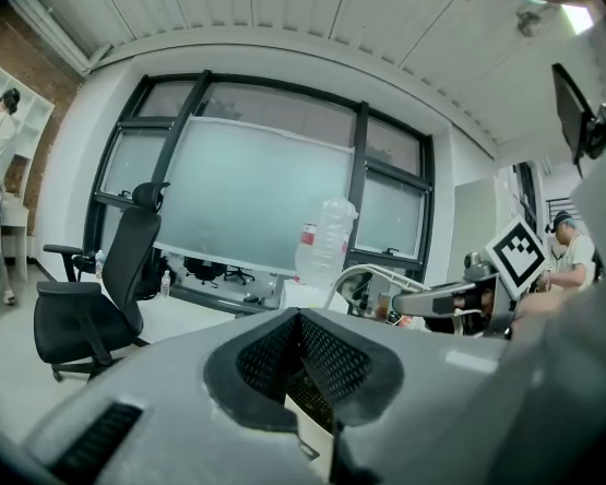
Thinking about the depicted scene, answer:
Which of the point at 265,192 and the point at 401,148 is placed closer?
the point at 265,192

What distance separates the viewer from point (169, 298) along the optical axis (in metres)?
1.12

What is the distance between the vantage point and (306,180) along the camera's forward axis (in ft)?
4.42

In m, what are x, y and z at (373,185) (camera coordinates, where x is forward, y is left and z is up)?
(1.409, -0.663, 0.525)

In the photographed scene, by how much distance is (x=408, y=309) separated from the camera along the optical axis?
0.18 metres

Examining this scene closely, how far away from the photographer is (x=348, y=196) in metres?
1.38

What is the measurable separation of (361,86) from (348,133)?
0.50 meters

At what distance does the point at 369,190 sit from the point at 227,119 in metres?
1.48

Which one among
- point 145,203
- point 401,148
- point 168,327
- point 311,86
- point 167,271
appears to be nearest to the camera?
point 145,203

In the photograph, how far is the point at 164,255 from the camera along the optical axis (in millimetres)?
1271

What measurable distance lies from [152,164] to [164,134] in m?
0.32

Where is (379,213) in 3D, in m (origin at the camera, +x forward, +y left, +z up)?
(1.436, -0.710, 0.261)

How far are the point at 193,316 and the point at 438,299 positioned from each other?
4.526 ft

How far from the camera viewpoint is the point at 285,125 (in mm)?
1316

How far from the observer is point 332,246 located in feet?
2.54

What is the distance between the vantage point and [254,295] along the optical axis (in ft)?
4.88

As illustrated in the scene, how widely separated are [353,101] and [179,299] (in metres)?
2.54

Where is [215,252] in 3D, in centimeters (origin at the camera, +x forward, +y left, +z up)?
(127.3, 72.4, -9.5)

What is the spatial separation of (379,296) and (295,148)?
5.766 ft

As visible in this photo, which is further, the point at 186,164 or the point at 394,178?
the point at 394,178

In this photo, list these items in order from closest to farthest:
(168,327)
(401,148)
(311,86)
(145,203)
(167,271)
1. (145,203)
2. (168,327)
3. (167,271)
4. (311,86)
5. (401,148)

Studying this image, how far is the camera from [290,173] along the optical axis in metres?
1.32
